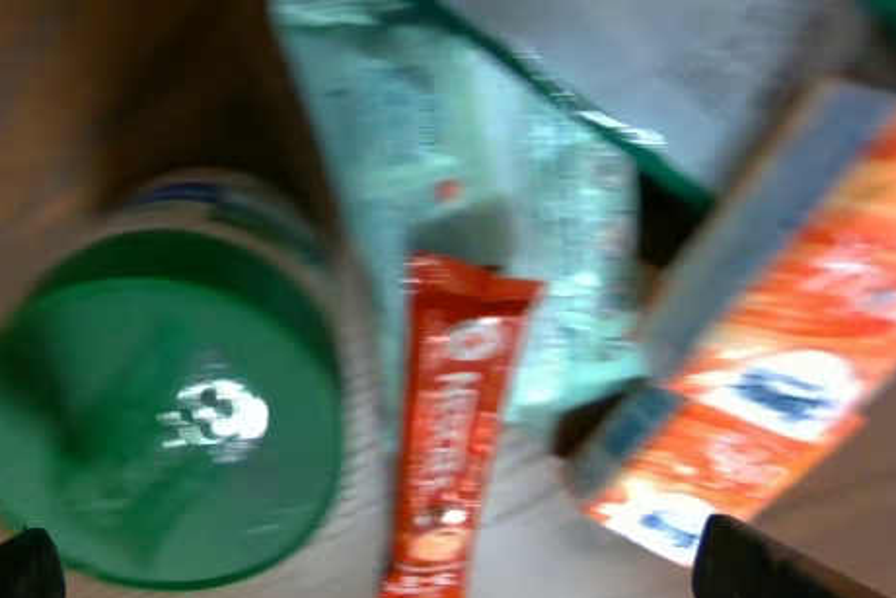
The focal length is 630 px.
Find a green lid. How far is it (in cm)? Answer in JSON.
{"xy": [149, 415], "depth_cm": 10.7}
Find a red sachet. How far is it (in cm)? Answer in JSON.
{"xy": [470, 302], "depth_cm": 15.6}
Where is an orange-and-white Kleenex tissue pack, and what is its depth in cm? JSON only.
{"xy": [836, 261], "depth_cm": 14.6}
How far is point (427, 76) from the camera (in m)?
0.14
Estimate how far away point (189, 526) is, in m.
0.12
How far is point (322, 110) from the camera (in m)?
0.15
